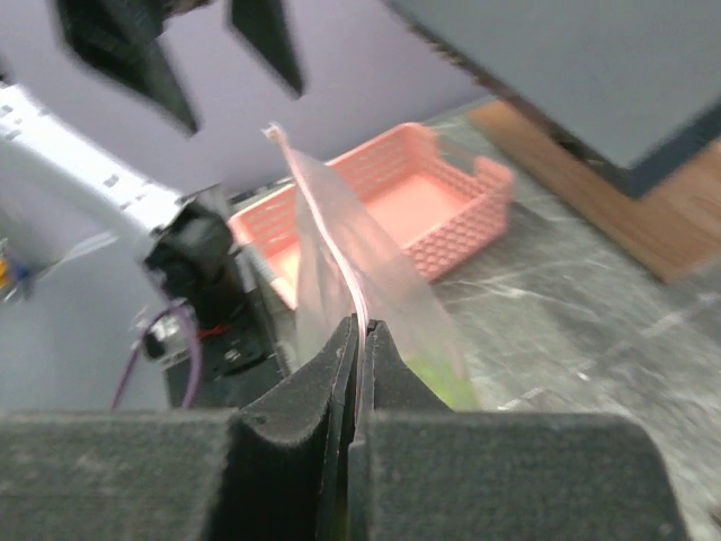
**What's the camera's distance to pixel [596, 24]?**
37.9cm.

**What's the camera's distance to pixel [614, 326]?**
48.1cm.

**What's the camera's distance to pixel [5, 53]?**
62.6cm.

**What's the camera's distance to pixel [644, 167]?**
31.3cm.

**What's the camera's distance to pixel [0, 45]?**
62.0cm.

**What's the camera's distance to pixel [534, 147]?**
70.0cm.

